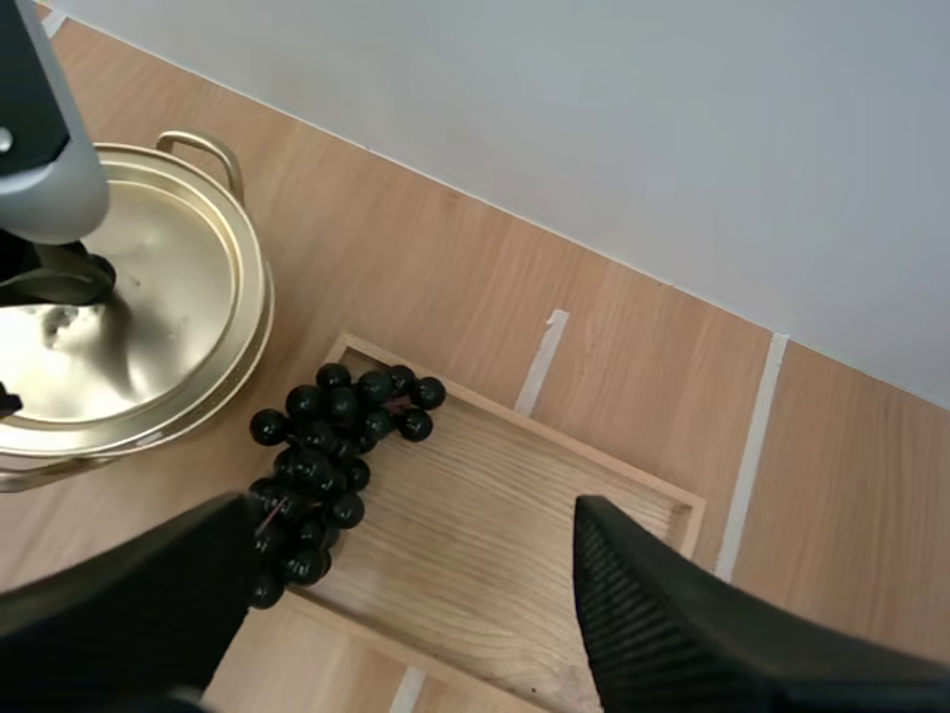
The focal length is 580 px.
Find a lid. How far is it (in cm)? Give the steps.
Position in the image: (107, 372)
Edges: (48, 455), (213, 179)
Size in pixels = sqrt((213 - 48)^2 + (455 - 179)^2) = 322 px
Physical size: about 17.2 cm
Distance from the camera = focal length * physical size / size in pixels = 580 * 17.2 / 322 = 31.0 cm
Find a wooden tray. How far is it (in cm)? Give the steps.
Position in the image: (453, 571)
Edges: (452, 670), (561, 434)
Size in pixels = sqrt((561 - 452)^2 + (670 - 434)^2) = 260 px
Physical size: about 15.5 cm
Distance from the camera = focal length * physical size / size in pixels = 580 * 15.5 / 260 = 34.6 cm
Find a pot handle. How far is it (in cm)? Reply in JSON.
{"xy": [196, 140], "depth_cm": 32.8}
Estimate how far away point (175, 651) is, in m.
0.088
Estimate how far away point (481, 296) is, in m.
0.422
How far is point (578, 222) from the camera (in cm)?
42.4
